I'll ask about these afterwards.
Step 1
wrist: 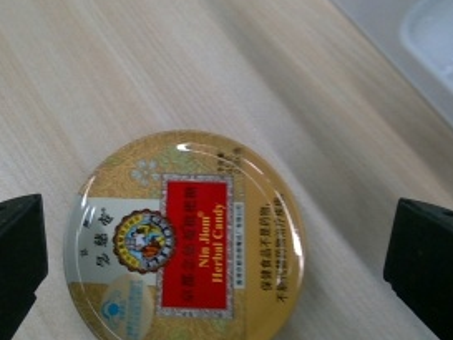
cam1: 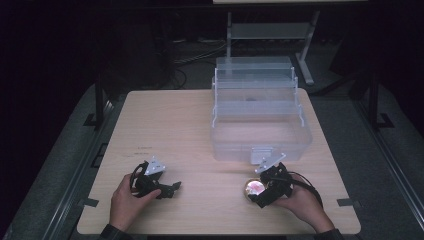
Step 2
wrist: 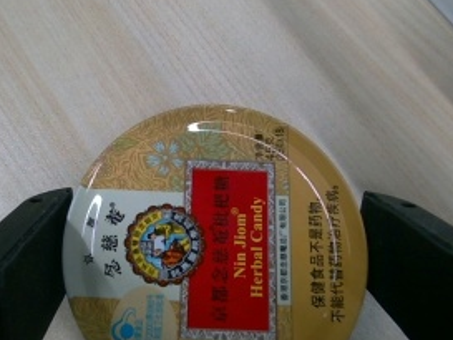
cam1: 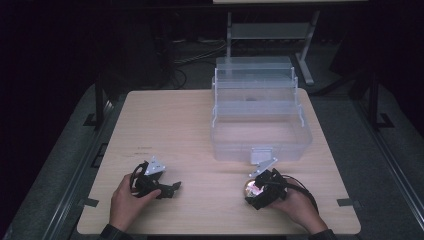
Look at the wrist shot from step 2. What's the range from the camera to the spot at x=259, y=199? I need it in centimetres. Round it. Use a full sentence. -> The spot at x=259, y=199 appears at a camera distance of 9 cm.
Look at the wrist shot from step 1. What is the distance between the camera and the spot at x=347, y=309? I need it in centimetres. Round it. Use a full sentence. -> Looking through the camera, the spot at x=347, y=309 is about 13 cm away.
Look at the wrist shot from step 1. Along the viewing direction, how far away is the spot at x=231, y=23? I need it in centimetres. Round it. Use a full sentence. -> The spot at x=231, y=23 sits 15 cm from the camera.
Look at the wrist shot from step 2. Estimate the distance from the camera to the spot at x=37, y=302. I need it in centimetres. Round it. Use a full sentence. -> The depth of the spot at x=37, y=302 is 7 cm.
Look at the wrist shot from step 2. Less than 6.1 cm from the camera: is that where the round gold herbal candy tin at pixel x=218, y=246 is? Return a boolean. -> False
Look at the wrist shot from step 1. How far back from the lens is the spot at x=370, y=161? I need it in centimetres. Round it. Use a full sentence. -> Seen from the camera, the spot at x=370, y=161 lies at a depth of 14 cm.
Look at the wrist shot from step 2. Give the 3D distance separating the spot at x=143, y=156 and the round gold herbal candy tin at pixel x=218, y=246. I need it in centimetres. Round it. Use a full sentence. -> The vector from the spot at x=143, y=156 to the round gold herbal candy tin at pixel x=218, y=246 has a length of 3 cm.
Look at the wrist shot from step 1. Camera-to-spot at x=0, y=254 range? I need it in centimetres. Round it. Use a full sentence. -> The z-distance from the camera to the spot at x=0, y=254 is 6 cm.
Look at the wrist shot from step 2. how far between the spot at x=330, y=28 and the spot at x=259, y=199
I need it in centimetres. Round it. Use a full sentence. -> Measured point to point, the spot at x=330, y=28 and the spot at x=259, y=199 are 7 cm apart.
